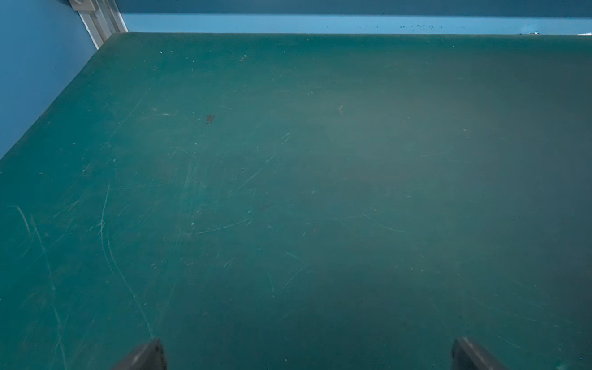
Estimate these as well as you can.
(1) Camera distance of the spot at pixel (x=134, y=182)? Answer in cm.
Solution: 23.4 cm
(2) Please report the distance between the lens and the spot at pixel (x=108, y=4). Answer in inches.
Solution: 14.4 in
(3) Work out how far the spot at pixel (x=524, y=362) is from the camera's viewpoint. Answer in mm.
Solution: 152 mm
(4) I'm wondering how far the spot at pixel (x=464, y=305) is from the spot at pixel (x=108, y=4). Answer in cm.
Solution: 46.2 cm
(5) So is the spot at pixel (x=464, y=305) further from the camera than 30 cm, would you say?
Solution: no
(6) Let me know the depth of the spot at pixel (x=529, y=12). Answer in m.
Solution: 0.331 m
